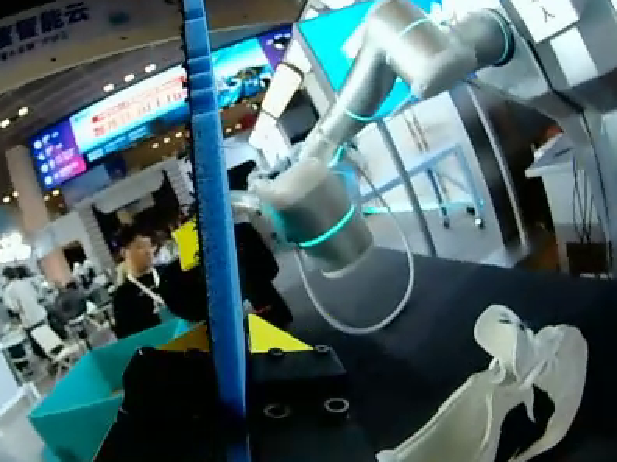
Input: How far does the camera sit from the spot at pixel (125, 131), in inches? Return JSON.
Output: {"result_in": 215.6}
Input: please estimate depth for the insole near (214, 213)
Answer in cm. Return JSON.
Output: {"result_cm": 6.8}
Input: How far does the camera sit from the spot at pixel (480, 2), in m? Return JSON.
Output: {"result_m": 0.506}
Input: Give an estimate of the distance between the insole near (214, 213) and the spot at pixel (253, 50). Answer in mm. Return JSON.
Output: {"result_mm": 6840}
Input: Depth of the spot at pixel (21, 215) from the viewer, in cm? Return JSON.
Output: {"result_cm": 482.5}
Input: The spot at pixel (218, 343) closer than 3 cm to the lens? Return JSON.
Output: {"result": false}
